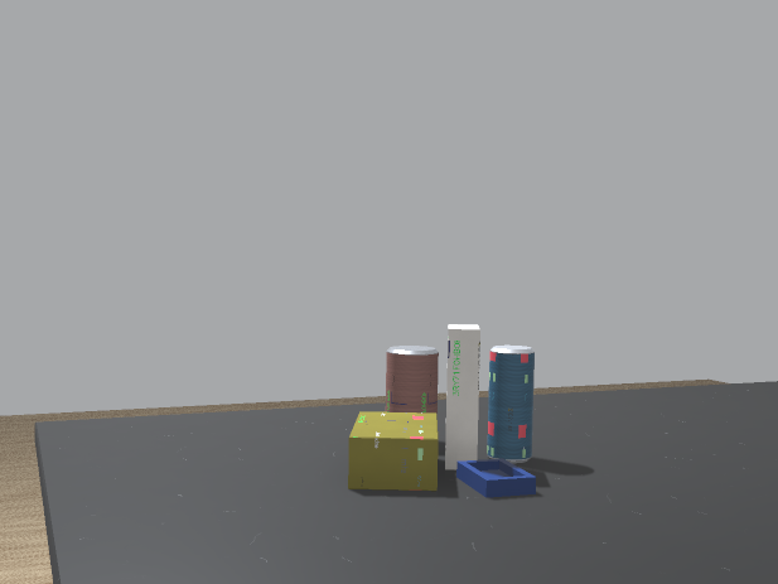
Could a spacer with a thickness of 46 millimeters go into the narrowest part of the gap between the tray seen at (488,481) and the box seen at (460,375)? Nope.
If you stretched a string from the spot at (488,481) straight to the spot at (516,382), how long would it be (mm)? ~171 millimeters.
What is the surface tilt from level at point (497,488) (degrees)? ~90°.
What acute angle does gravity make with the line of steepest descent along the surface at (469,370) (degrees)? ~0°.
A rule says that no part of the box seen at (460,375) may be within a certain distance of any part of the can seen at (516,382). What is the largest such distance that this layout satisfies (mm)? ~14 millimeters.
